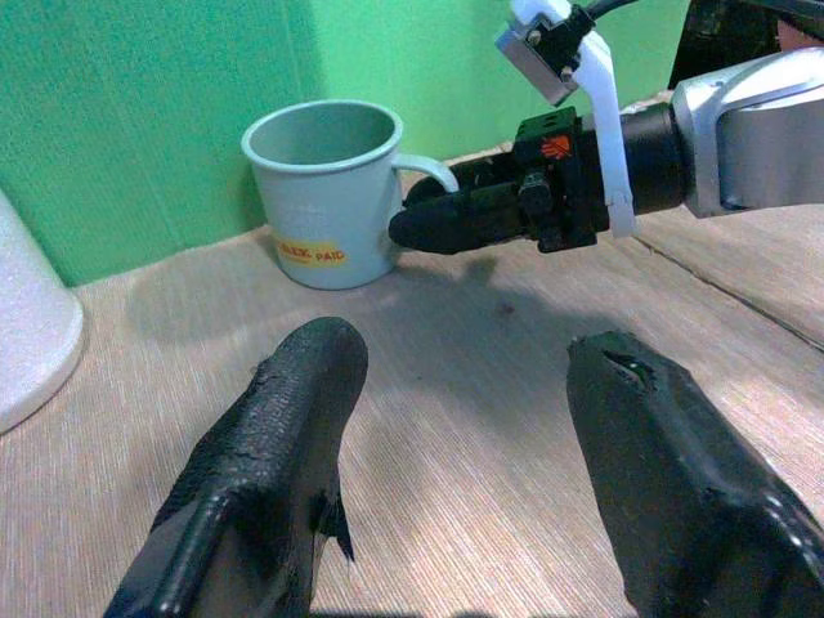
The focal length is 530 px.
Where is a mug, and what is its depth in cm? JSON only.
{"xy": [327, 195], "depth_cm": 27.1}
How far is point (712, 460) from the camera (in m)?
0.063
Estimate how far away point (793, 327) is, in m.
0.264
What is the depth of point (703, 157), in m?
0.206
